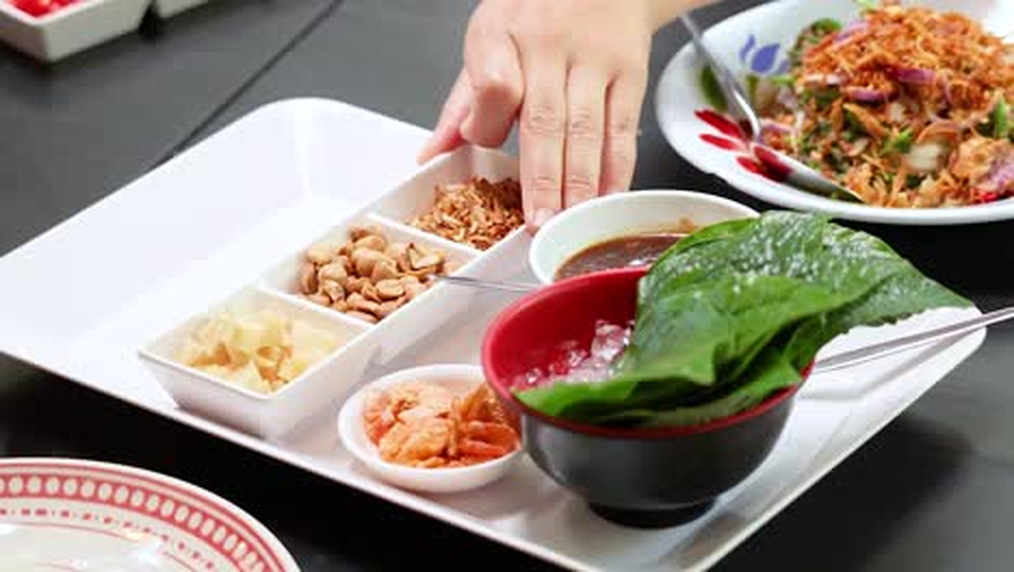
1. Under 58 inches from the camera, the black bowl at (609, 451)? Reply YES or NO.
YES
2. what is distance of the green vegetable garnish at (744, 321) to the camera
34.4 inches
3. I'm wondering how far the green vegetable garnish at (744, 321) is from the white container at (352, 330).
8.7 inches
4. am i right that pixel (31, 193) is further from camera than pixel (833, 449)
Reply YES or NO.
YES
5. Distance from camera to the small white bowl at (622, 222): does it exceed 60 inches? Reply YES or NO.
NO
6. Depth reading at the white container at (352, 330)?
41.2 inches
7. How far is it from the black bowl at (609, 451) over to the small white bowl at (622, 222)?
8.2 inches
